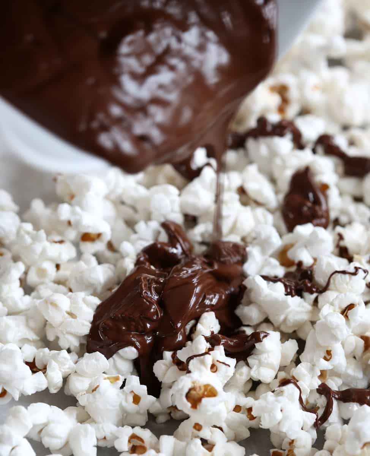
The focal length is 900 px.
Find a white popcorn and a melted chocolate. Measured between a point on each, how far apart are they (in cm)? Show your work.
White popcorn: pixel (274, 304), depth: about 38.8 cm
Melted chocolate: pixel (171, 301), depth: about 38.3 cm
Offset in the image plane: about 4.5 cm
Depth offset = 38.8 - 38.3 = 0.5 cm
Distance = sqrt(offset in the image plane^2 + depth offset^2) = sqrt(4.5^2 + 0.5^2) = 4.5 cm
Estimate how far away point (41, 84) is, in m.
0.329
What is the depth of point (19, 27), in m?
0.332
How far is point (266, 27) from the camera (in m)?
0.371
